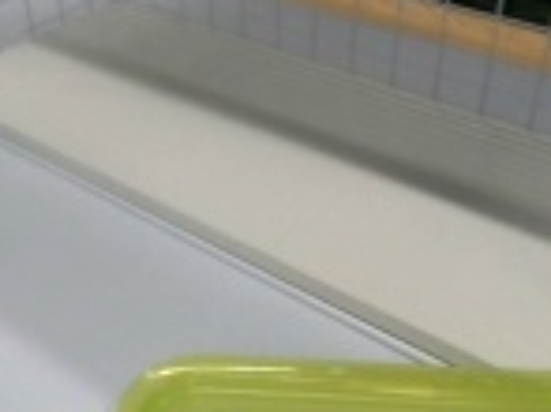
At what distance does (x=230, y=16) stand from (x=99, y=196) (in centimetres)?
19.5

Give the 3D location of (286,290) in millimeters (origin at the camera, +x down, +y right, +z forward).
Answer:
(34, 4, 339)

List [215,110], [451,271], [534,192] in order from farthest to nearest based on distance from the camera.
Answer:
[215,110] → [534,192] → [451,271]

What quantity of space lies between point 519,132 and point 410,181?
7.2cm

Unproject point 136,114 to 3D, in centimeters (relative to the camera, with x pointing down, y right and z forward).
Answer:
(-4.9, -7.4, 42.6)

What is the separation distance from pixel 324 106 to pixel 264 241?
0.377 feet

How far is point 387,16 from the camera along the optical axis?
0.537 m

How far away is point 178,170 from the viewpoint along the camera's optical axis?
0.386 metres

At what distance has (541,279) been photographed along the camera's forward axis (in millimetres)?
328

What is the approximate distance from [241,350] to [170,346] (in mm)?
27

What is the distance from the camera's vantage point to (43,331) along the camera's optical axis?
32.0 cm

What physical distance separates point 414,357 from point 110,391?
0.112 m

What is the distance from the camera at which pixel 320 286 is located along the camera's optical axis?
12.91 inches

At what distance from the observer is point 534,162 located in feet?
1.287

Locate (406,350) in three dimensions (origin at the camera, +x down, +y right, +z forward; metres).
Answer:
(0.053, 0.048, 0.314)

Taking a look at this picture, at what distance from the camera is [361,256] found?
1.108ft

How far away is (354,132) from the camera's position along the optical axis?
1.357 ft

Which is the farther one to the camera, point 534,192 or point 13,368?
point 534,192

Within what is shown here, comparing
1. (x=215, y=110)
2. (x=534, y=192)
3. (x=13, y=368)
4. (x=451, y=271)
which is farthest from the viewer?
(x=215, y=110)

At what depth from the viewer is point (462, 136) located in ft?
1.344

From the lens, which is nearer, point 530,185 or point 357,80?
point 530,185

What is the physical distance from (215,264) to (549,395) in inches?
6.11
